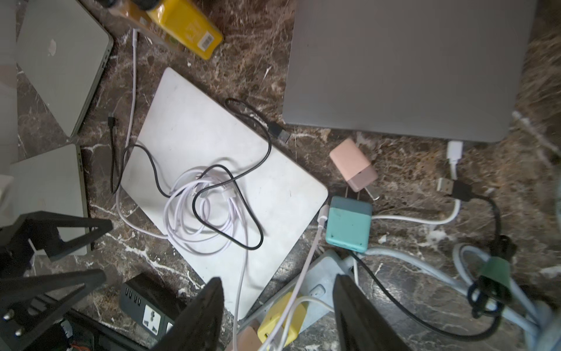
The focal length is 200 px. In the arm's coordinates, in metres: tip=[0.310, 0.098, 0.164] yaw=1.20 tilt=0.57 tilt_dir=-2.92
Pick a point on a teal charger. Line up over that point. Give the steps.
Teal charger: pixel (349, 224)
Going straight down, the gripper lands at: (319, 225)
Gap right in the image ≈ 0.031 m
Gap up in the image ≈ 0.003 m
Image right, in the arm's axes = (cos(yaw), sin(yaw)) = (cos(1.20), sin(1.20)) = (0.362, 0.932)
Image up, in the arm's axes = (-sin(yaw), cos(yaw)) = (-0.932, 0.362)
Move = gap right × image right + gap up × image up = 0.031 × (0.362, 0.932) + 0.003 × (-0.932, 0.362) = (0.008, 0.030) m
Goal = tip + move = (0.310, 0.098) + (0.008, 0.030) = (0.318, 0.128) m
Length of the move = √(0.008² + 0.030²) = 0.031 m
Already lined up (within 0.02 m)? 0.031 ≥ 0.02, so no
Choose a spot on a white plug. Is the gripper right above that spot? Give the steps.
White plug: pixel (455, 150)
Going straight down, the gripper lands at: (319, 225)
Gap right in the image ≈ 0.125 m
Gap up in the image ≈ 0.073 m
Image right, in the arm's axes = (cos(yaw), sin(yaw)) = (cos(1.20), sin(1.20)) = (0.362, 0.932)
Image up, in the arm's axes = (-sin(yaw), cos(yaw)) = (-0.932, 0.362)
Move = gap right × image right + gap up × image up = 0.125 × (0.362, 0.932) + 0.073 × (-0.932, 0.362) = (-0.023, 0.143) m
Goal = tip + move = (0.310, 0.098) + (-0.023, 0.143) = (0.287, 0.241) m
Length of the move = √((-0.023)² + 0.143²) = 0.145 m
Lined up (within 0.02 m)? 0.145 ≥ 0.02, so no
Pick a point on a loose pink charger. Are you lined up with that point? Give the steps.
Loose pink charger: pixel (352, 163)
Going straight down, the gripper lands at: (319, 225)
Gap right in the image ≈ 0.033 m
Gap up in the image ≈ 0.061 m
Image right, in the arm's axes = (cos(yaw), sin(yaw)) = (cos(1.20), sin(1.20)) = (0.362, 0.932)
Image up, in the arm's axes = (-sin(yaw), cos(yaw)) = (-0.932, 0.362)
Move = gap right × image right + gap up × image up = 0.033 × (0.362, 0.932) + 0.061 × (-0.932, 0.362) = (-0.045, 0.053) m
Goal = tip + move = (0.310, 0.098) + (-0.045, 0.053) = (0.265, 0.151) m
Length of the move = √((-0.045)² + 0.053²) = 0.070 m
Lined up (within 0.02 m)? 0.070 ≥ 0.02, so no
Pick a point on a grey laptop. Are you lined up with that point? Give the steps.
Grey laptop: pixel (410, 60)
Going straight down, the gripper lands at: (319, 225)
Gap right in the image ≈ 0.086 m
Gap up in the image ≈ 0.156 m
Image right, in the arm's axes = (cos(yaw), sin(yaw)) = (cos(1.20), sin(1.20)) = (0.362, 0.932)
Image up, in the arm's axes = (-sin(yaw), cos(yaw)) = (-0.932, 0.362)
Move = gap right × image right + gap up × image up = 0.086 × (0.362, 0.932) + 0.156 × (-0.932, 0.362) = (-0.114, 0.137) m
Goal = tip + move = (0.310, 0.098) + (-0.114, 0.137) = (0.196, 0.235) m
Length of the move = √((-0.114)² + 0.137²) = 0.178 m
Lined up (within 0.02 m)? 0.178 ≥ 0.02, so no
